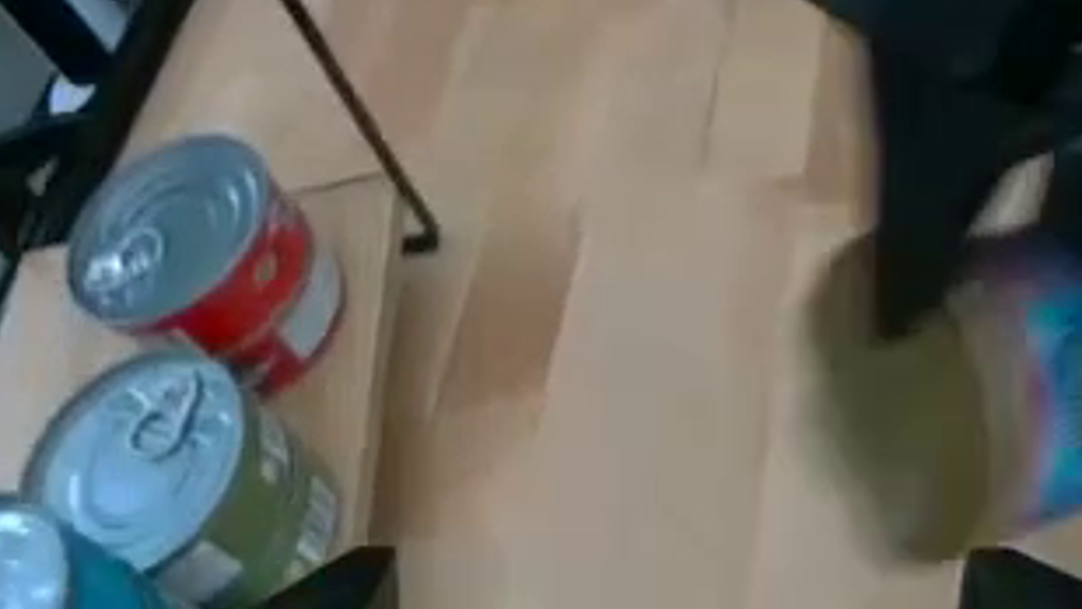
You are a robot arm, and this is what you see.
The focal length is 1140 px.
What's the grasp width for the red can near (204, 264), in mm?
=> Just about 101mm.
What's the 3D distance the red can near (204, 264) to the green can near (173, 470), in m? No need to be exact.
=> Around 0.08m.
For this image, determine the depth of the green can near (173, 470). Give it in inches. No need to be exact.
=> Approximately 14in.
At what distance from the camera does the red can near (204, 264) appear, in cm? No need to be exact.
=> 40cm or so.
